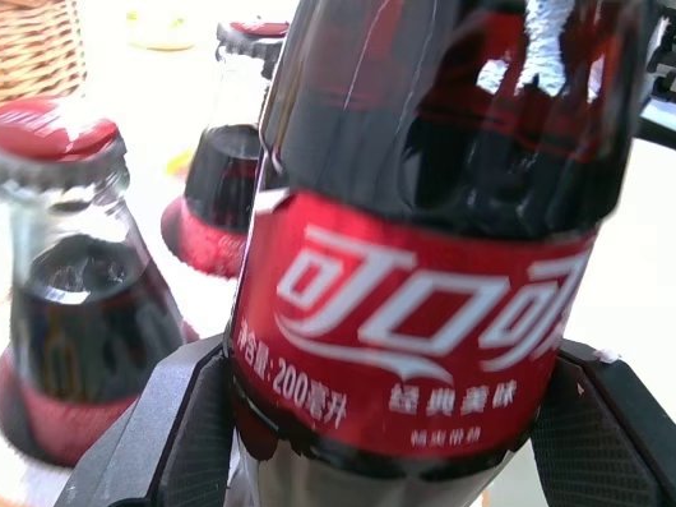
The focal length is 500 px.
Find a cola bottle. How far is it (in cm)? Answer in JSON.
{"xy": [374, 348], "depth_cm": 6.2}
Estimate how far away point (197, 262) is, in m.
0.201
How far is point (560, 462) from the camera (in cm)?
8.0
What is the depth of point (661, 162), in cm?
60.2
